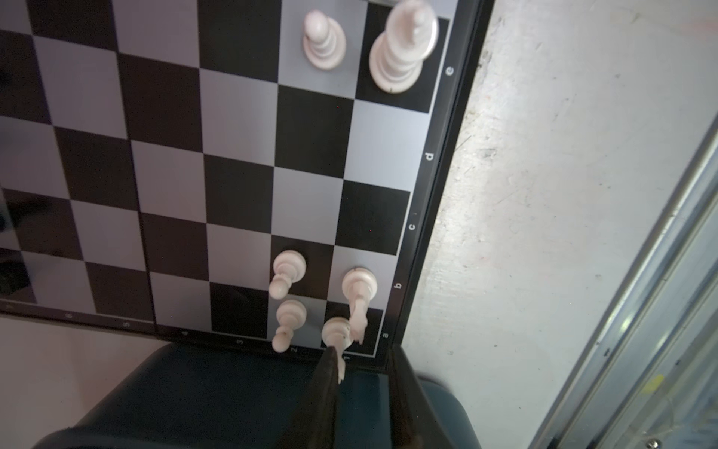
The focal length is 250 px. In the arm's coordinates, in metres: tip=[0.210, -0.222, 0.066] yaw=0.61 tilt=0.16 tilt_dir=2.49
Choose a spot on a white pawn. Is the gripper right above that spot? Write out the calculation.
White pawn: pixel (325, 39)
Where the gripper would land: (359, 346)
Gap right in the picture ≈ -0.011 m
Gap up in the picture ≈ 0.105 m
Picture right, in the arm's axes = (cos(yaw), sin(yaw)) = (cos(0.61), sin(0.61)) = (0.820, 0.573)
Picture up, in the arm's axes = (-sin(yaw), cos(yaw)) = (-0.573, 0.820)
Move = gap right * picture right + gap up * picture up = -0.011 * (0.820, 0.573) + 0.105 * (-0.573, 0.820) = (-0.069, 0.080) m
New position = tip + move = (0.210, -0.222) + (-0.069, 0.080) = (0.141, -0.142) m
Distance to move = sqrt((-0.069)^2 + 0.080^2) = 0.106 m
Lined up (within 0.02 m)? 0.106 >= 0.02, so no
